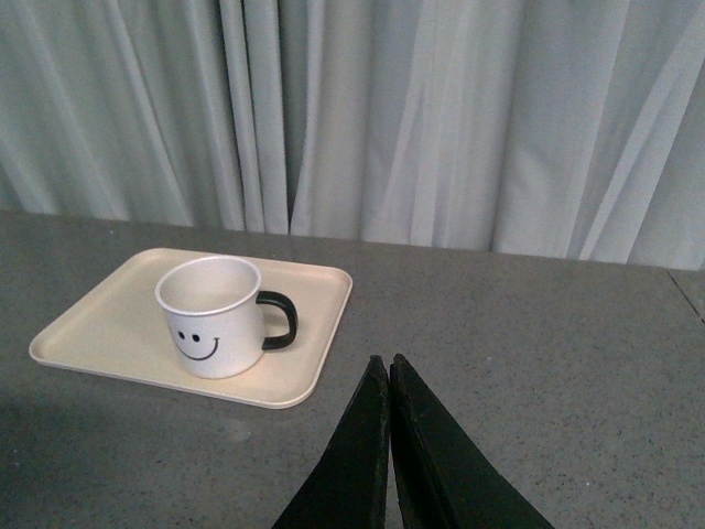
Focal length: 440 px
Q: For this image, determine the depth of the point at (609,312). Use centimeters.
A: approx. 50.3 centimeters
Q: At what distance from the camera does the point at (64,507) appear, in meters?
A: approx. 0.314 meters
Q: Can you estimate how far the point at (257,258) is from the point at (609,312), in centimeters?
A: approx. 43.8 centimeters
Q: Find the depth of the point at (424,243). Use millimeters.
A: approx. 626 millimeters
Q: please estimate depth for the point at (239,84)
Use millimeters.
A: approx. 549 millimeters
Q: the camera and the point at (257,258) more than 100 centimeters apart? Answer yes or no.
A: no
